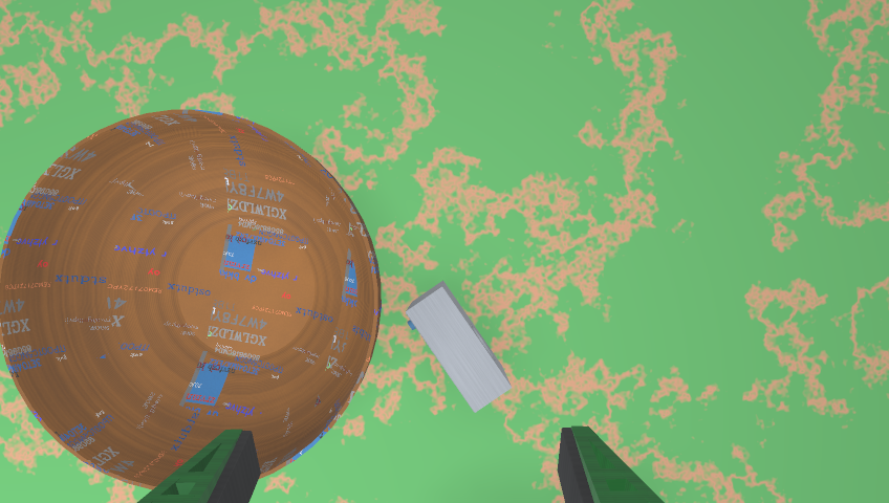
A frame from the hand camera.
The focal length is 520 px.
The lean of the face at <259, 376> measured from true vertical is 59 deg.
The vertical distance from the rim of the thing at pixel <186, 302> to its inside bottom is 2.7 inches.
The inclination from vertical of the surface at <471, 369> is 90 deg.
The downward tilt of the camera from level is 89 deg.
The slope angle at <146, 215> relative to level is 40 deg.
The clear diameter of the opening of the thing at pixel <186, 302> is 6.7 inches.
